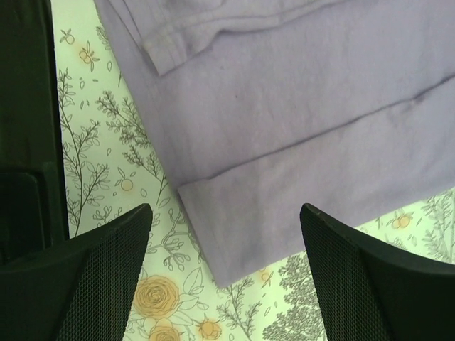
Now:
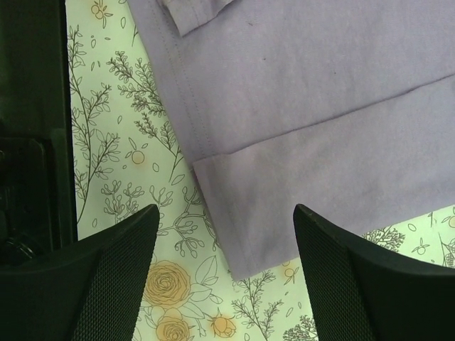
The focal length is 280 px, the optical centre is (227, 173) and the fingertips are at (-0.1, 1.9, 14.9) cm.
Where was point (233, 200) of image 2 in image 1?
[214, 218]
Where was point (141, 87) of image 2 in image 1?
[128, 122]
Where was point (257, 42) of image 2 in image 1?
[228, 83]
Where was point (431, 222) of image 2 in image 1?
[379, 225]
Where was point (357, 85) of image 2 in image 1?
[313, 116]
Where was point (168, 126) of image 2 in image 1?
[153, 156]
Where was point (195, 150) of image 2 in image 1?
[179, 177]
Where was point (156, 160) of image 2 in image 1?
[144, 186]
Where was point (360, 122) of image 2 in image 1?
[317, 147]
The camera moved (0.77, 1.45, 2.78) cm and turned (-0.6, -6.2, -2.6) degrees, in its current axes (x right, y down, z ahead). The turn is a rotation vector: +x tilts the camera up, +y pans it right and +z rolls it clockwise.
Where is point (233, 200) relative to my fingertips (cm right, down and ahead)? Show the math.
Same point in image 1: (214, 218)
Lens distortion: small
With the camera's turn undone = (214, 218) rotated by (0.6, 6.2, 2.6) degrees = (242, 215)
Parallax in y = 215 - 200 = 15 px
Pixels from centre = 215 - 173 = 42 px
Depth = (focal length × move down - pixels from centre × move ahead) / parallax = (280 × 1.45 - 42 × 2.78) / 15 = (406 - 116.76) / 15 = 289.24 / 15 = 19.3 cm
Right of the camera = (x - centre x) × depth / focal length = (233 - 227) × 19.3 / 280 = 0.4 cm
Down from the camera = (y - centre y) × depth / focal length = (200 - 173) × 19.3 / 280 = 1.9 cm
Offset = (right, down, depth) - fingertips = (0.4, 1.9, 19.3) - (-0.1, 1.9, 14.9) = (0.5, 0.0, 4.4) cm
Between the fingers? no
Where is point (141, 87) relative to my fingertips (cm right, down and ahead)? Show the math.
Same point in image 1: (128, 122)
Lens distortion: small
With the camera's turn undone = (128, 122) rotated by (0.6, 6.2, 2.6) degrees = (163, 117)
Parallax in y = 117 - 87 = 30 px
Pixels from centre = 117 - 173 = -56 px
Depth = (focal length × move down - pixels from centre × move ahead) / parallax = (280 × 1.45 - (-56) × 2.78) / 30 = (406 - (-155.68)) / 30 = 561.68 / 30 = 18.7 cm
Right of the camera = (x - centre x) × depth / focal length = (141 - 227) × 18.7 / 280 = -5.7 cm
Down from the camera = (y - centre y) × depth / focal length = (87 - 173) × 18.7 / 280 = -5.7 cm
Offset = (right, down, depth) - fingertips = (-5.7, -5.7, 18.7) - (-0.1, 1.9, 14.9) = (-5.6, -7.6, 3.8) cm
Between the fingers? no
